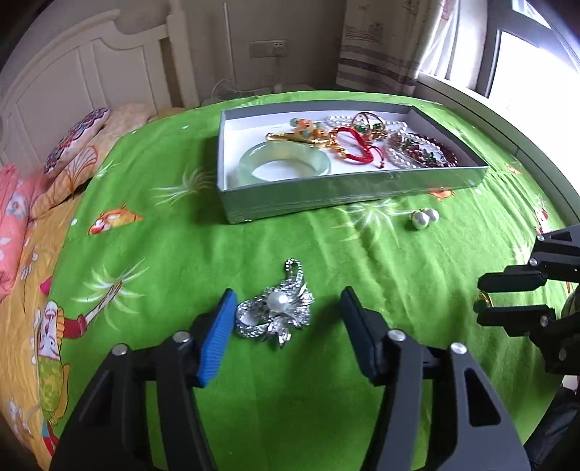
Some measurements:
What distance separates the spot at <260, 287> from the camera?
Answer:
13.1 centimetres.
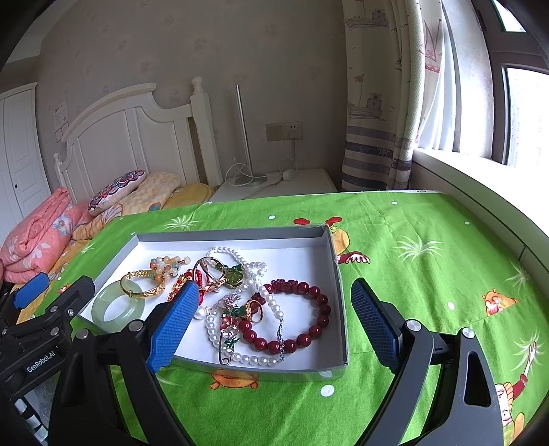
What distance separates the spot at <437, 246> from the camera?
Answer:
22.3 centimetres.
